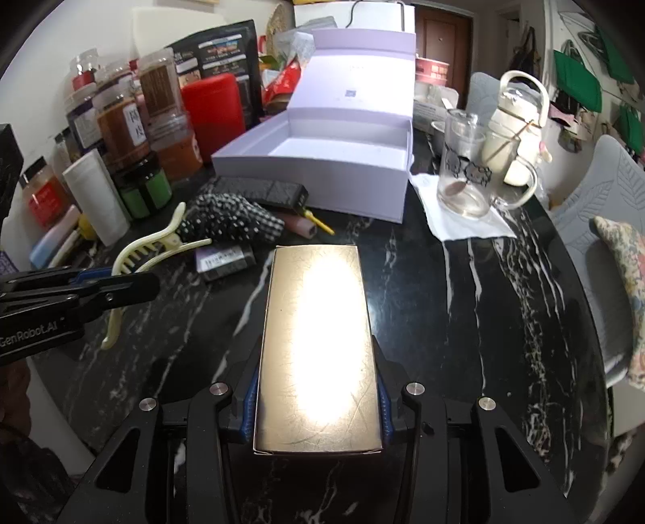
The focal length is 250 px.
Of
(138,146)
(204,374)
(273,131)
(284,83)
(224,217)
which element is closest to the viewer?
(204,374)

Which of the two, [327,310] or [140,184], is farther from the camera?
[140,184]

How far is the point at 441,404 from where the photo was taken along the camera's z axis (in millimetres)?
66

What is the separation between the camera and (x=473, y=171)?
0.635 ft

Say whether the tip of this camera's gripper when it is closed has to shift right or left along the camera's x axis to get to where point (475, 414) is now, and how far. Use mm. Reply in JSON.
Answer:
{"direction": "right", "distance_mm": 52}

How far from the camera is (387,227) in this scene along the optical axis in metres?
0.235

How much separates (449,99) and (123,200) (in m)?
0.619

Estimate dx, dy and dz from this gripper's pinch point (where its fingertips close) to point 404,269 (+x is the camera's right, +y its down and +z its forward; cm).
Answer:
(7.2, -4.1, 7.1)

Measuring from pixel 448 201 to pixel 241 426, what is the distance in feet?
0.917

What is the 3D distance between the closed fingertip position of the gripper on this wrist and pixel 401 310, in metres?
0.077

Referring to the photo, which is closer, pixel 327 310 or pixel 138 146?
pixel 327 310

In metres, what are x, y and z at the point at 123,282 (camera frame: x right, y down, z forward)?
(-0.109, 0.004, 0.109)

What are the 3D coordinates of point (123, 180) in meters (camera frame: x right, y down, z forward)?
(-0.251, -0.123, 0.232)

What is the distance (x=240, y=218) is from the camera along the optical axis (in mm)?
196

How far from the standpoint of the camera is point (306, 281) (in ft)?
0.377

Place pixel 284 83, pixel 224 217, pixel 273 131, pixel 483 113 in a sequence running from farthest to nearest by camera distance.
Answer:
pixel 483 113 > pixel 284 83 > pixel 273 131 > pixel 224 217

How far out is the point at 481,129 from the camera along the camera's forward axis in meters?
0.159

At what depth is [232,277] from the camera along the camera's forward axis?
0.205m

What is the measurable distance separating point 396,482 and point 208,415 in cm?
11.5

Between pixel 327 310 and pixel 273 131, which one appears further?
pixel 273 131

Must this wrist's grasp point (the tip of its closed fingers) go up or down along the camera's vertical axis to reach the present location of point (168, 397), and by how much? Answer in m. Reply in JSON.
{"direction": "down", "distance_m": 0.050}

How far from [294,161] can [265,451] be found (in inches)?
9.15

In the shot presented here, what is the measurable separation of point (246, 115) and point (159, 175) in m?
0.251

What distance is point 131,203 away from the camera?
0.259 meters

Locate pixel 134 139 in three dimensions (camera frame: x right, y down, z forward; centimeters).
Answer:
(-23.6, -17.5, 22.1)

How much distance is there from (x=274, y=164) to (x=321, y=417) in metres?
0.231

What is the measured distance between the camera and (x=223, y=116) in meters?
0.321
